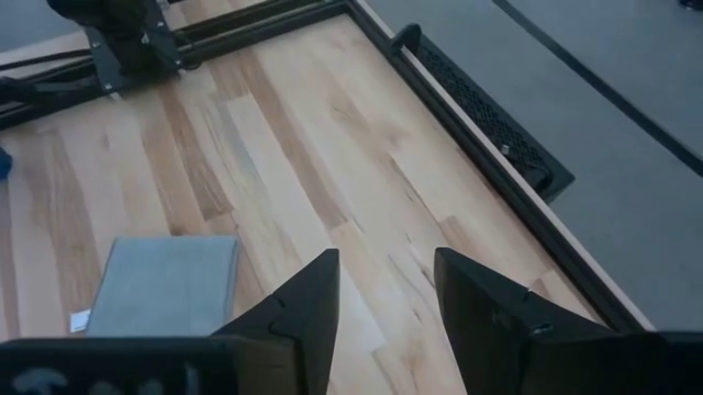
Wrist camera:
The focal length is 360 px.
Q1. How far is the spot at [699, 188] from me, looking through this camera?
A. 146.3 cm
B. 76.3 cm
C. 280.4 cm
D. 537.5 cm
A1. A

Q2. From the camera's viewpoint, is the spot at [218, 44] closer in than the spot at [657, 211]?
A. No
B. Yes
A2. B

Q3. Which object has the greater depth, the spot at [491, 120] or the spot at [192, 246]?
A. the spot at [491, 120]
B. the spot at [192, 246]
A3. A

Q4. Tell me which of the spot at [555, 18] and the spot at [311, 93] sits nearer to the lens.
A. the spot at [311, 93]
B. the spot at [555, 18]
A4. A

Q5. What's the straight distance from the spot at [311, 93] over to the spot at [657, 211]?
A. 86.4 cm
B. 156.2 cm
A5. B

